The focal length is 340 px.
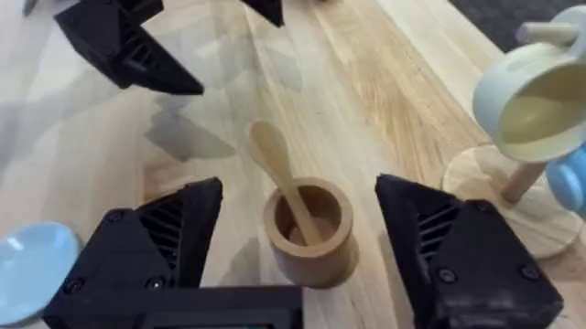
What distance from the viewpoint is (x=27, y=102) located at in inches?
15.36

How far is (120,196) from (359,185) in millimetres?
215

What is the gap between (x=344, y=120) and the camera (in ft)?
1.109

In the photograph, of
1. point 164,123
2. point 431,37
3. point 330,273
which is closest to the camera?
point 330,273

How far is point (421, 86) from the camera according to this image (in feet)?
1.176

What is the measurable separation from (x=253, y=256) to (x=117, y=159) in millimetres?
175

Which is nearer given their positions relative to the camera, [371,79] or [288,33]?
[371,79]

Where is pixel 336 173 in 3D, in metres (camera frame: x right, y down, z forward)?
(0.036, 0.012, 0.301)

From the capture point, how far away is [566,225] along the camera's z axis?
0.813 ft

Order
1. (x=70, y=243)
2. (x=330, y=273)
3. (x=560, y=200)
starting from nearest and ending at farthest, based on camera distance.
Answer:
1. (x=560, y=200)
2. (x=330, y=273)
3. (x=70, y=243)

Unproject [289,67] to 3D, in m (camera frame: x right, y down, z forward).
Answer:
(-0.008, -0.109, 0.394)

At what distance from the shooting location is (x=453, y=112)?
0.333 m

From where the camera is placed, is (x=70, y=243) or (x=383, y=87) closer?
(x=70, y=243)

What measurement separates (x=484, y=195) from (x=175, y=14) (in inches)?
18.02

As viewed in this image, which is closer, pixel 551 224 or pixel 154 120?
pixel 551 224

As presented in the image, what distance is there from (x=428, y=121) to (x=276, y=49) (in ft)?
0.664

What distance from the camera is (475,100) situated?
0.179 metres

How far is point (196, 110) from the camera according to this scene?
1.187 feet

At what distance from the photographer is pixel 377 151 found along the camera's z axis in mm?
312

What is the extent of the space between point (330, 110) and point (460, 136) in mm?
127

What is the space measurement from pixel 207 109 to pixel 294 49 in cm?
13.4

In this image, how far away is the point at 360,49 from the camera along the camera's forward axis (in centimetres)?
40.4

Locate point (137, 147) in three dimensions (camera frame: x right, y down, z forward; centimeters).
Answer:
(-16.0, -1.2, 33.6)
